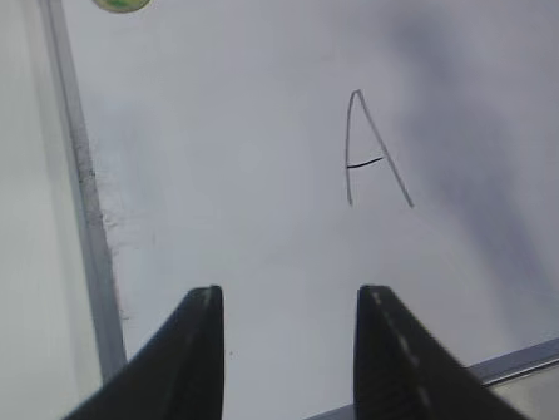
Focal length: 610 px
Input: How far back from the lens is the point at (260, 107)? Give it in centimetres.
Output: 51.3 centimetres
Input: Roughly how far is the point at (367, 35) from the point at (248, 314) in the actual scene? Give it in centimetres.
Output: 27.6 centimetres
Input: How far is the point at (62, 153) from where the picture was taken? Give it in centimetres.
Output: 47.7 centimetres
Input: Please report the distance between the lens and the point at (137, 329). Give it in centimetres.
Output: 43.2 centimetres
Input: What is the distance between the point at (260, 107) and the point at (458, 411), measured point to point? Give it in centimetres.
Output: 45.1 centimetres
